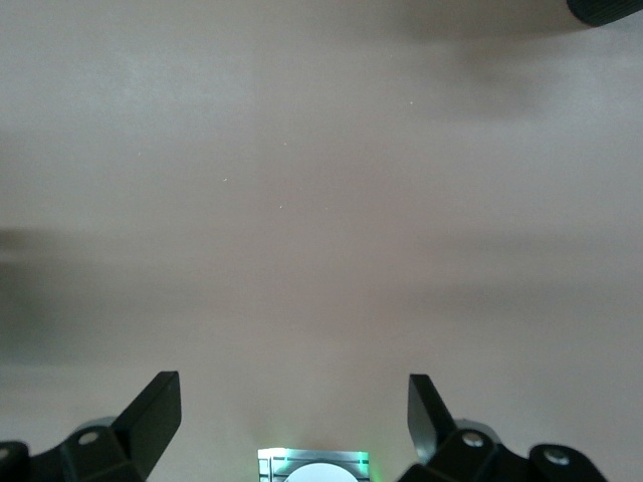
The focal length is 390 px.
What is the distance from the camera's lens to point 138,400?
126 millimetres

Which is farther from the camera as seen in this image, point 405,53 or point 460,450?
point 405,53

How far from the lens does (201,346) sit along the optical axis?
0.64 meters

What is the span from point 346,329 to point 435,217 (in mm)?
223

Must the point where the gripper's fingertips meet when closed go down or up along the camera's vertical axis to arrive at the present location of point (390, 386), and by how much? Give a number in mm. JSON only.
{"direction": "down", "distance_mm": 177}

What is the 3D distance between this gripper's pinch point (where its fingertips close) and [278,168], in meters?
0.43

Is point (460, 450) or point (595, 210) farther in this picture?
point (595, 210)

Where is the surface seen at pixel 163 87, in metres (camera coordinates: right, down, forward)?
(-0.224, -0.216, 0.538)

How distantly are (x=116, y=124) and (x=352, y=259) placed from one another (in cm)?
39.5

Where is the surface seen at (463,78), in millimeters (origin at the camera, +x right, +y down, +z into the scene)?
(187, -220, 518)

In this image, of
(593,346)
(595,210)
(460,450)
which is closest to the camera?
(460,450)

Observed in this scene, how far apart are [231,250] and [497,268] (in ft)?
1.32

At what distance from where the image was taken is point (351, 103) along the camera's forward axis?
20.98 inches

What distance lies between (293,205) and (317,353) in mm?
245

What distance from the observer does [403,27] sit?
0.51 meters

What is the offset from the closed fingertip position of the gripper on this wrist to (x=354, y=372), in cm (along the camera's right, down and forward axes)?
(6.0, 15.3, 47.3)

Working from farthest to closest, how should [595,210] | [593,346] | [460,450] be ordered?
[593,346] > [595,210] > [460,450]

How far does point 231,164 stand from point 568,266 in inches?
20.47

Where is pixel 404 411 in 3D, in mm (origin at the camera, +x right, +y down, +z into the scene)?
(135, 284, 651)

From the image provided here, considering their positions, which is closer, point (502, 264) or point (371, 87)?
point (371, 87)

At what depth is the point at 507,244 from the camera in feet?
1.88

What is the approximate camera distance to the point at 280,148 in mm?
552

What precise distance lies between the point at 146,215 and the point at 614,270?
0.71 meters

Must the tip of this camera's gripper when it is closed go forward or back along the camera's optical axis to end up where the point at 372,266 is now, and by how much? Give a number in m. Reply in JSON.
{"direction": "forward", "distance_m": 0.426}

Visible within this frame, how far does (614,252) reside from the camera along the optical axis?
567 mm

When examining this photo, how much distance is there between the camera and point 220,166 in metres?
0.56

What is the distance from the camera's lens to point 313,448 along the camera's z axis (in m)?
0.68
